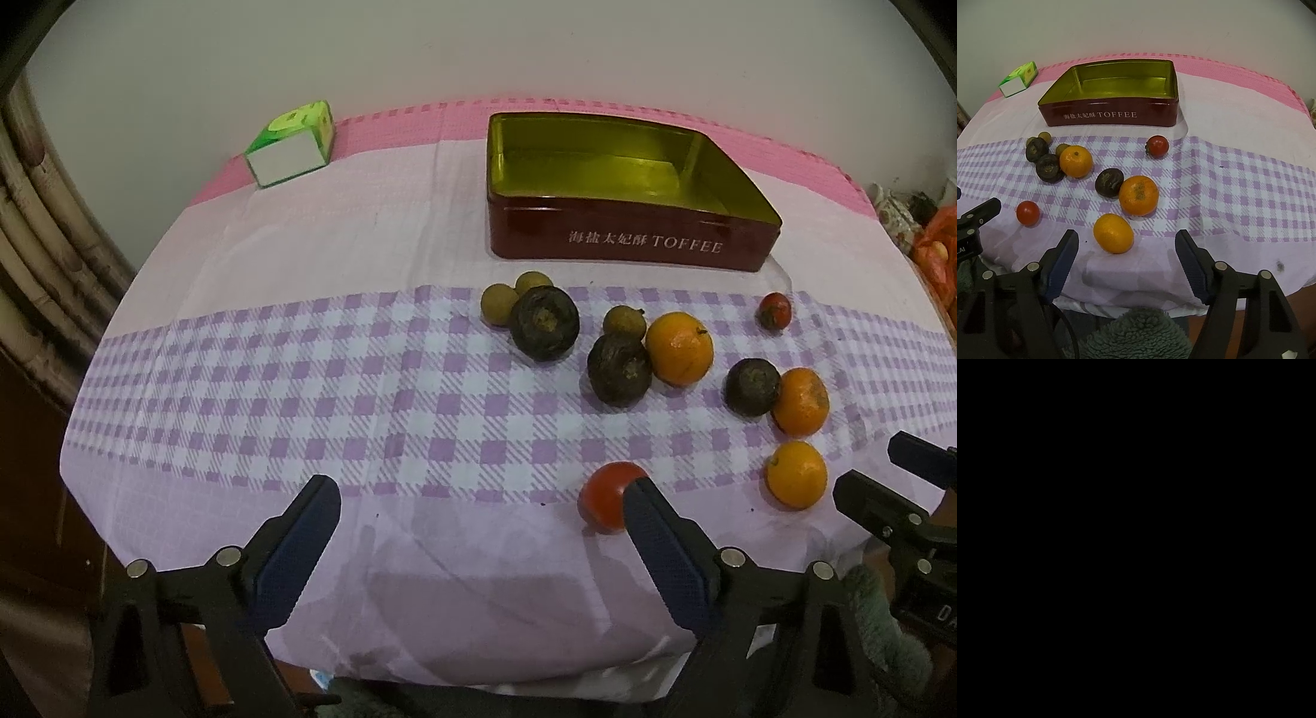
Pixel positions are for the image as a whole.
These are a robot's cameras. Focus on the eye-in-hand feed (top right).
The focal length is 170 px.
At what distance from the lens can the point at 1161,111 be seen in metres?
0.230

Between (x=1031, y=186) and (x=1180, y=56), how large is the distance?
0.542m

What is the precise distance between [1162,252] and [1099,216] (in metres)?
0.081

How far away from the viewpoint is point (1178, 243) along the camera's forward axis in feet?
0.345

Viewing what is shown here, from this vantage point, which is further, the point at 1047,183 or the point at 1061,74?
the point at 1061,74

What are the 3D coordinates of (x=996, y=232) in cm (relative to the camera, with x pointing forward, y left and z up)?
(17.6, 20.3, -7.5)

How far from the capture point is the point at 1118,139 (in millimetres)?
244

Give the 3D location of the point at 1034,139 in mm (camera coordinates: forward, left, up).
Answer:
(220, 154, 62)

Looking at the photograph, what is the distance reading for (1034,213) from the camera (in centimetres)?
17.5

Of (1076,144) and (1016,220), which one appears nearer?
(1016,220)

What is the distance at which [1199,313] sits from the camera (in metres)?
0.126

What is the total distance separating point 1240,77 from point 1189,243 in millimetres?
510

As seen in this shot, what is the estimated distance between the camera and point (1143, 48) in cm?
43.3

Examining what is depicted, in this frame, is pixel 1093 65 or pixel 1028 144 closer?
pixel 1028 144

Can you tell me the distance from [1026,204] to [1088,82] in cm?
32.8

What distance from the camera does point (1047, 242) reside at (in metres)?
0.171

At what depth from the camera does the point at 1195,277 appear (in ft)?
0.245

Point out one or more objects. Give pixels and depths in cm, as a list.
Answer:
- checked cloth (1238,180): 20.1 cm
- empty red toffee tin (1111,116): 24.9 cm
- dark fruit (1109,182): 18.3 cm
